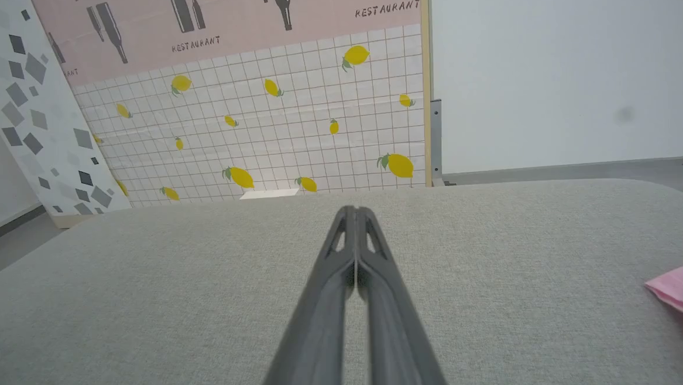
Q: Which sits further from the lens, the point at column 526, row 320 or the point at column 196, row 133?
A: Out of the point at column 196, row 133 and the point at column 526, row 320, the one further from the camera is the point at column 196, row 133.
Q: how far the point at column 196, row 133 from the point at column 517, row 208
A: distance from the point at column 196, row 133 to the point at column 517, row 208 is roughly 101.7cm
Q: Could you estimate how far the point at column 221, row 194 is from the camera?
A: The point at column 221, row 194 appears at a camera distance of 113.3cm.
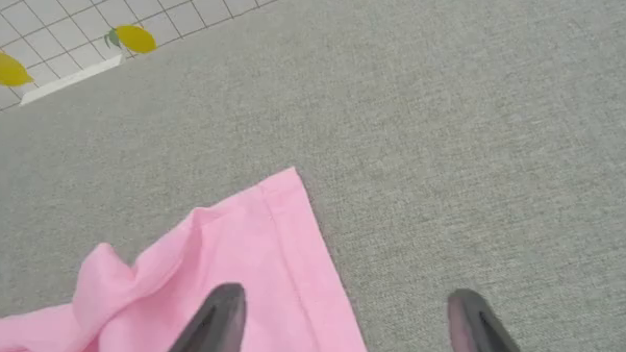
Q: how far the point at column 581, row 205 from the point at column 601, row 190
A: distance from the point at column 581, row 205 to the point at column 601, row 190 is roughly 1.0cm
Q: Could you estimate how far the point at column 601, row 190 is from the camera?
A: The point at column 601, row 190 appears at a camera distance of 18.6cm.
